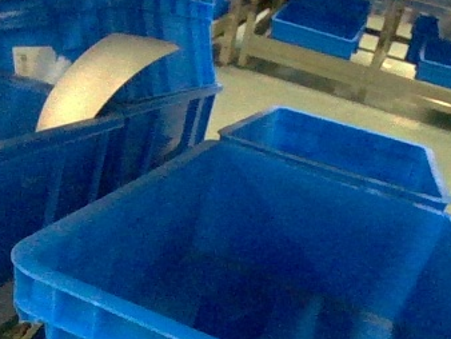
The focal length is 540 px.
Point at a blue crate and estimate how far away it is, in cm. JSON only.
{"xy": [390, 166], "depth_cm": 103.2}
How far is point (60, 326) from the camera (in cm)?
30.1
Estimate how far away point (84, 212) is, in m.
0.39
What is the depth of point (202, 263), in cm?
70.3
